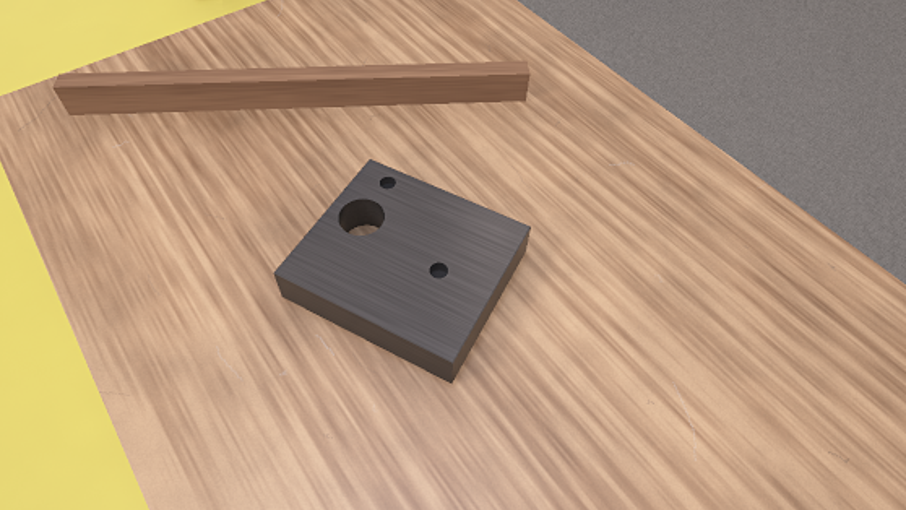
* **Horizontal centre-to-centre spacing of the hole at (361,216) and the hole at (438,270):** 5 centimetres
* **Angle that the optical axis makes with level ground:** 55 deg
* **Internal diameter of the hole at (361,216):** 2 centimetres
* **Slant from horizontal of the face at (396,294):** 0 deg
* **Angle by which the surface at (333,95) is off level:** 90 deg
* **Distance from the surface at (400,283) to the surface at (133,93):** 21 centimetres
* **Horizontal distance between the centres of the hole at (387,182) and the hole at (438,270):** 6 centimetres
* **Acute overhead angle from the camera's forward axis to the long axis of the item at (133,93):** 84 deg
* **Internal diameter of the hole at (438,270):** 1 centimetre
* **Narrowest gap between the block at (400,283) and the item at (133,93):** 7 centimetres
